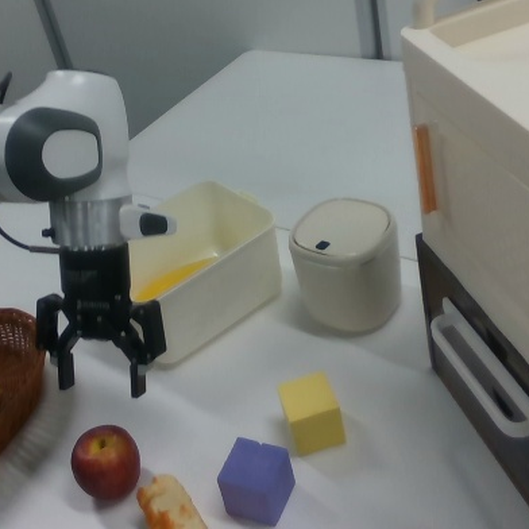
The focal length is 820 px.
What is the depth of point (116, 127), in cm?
83.9
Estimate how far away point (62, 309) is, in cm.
89.6
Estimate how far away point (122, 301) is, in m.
0.867
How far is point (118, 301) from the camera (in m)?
0.867
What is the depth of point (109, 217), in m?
0.840
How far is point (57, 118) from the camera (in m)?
0.767
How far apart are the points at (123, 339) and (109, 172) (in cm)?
17.9
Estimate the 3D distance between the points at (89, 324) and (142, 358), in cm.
6.9
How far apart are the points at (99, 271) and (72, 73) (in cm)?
20.4
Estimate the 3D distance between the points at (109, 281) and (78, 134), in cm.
16.7
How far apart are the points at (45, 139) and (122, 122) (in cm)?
11.9
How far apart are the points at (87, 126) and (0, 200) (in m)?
0.109
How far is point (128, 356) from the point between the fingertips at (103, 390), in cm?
6.5
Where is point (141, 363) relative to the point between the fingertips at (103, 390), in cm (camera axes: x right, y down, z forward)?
4.5, -3.6, -3.4
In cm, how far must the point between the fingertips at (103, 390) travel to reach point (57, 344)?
7.2
